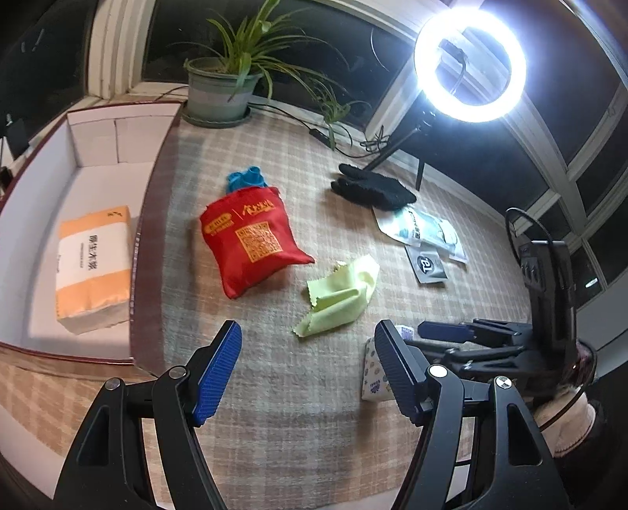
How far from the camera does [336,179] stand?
42.7 centimetres

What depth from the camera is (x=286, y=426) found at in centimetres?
18.1

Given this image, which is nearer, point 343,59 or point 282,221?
point 282,221

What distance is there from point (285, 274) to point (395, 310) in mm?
156

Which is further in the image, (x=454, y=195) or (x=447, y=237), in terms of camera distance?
(x=454, y=195)

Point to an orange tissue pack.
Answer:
(94, 266)

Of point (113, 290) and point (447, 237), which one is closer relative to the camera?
point (113, 290)

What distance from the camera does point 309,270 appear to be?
0.29 metres

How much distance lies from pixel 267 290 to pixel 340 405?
0.14 meters

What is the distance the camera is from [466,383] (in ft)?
0.22

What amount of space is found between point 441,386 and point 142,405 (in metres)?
0.10

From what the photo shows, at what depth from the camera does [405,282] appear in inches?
13.49

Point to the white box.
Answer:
[98, 165]

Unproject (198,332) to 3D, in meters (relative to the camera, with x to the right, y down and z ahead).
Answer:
(-0.103, 0.067, 0.201)

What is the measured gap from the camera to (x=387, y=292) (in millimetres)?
318

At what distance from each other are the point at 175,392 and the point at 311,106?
63.3 centimetres

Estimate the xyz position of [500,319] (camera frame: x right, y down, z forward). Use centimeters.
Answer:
(43.4, 13.2, 40.8)

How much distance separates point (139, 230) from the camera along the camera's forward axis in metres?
0.12

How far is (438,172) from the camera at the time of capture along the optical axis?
2.169ft
